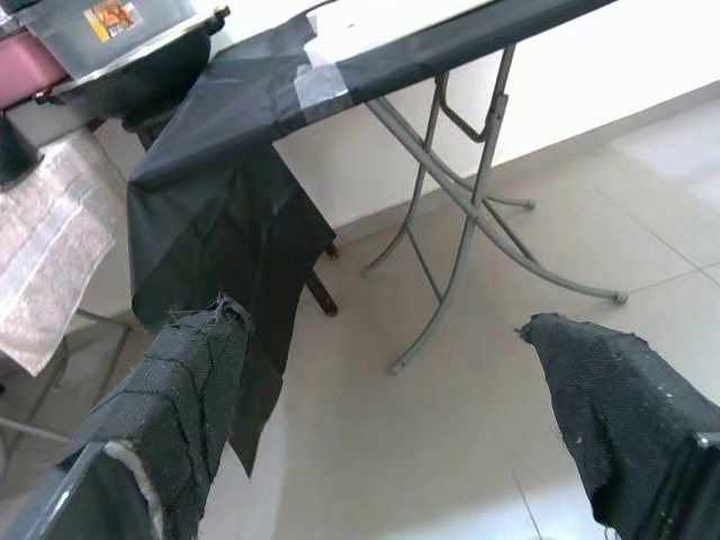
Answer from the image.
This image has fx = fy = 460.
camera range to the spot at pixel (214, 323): 89 millimeters
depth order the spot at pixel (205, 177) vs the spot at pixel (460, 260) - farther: The spot at pixel (460, 260)
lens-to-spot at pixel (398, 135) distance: 778 millimeters
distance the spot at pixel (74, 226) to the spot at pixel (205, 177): 561 millimeters
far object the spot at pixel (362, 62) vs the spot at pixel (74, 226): The spot at pixel (74, 226)
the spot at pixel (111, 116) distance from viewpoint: 997 millimeters
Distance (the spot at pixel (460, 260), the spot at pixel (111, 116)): 826 millimeters
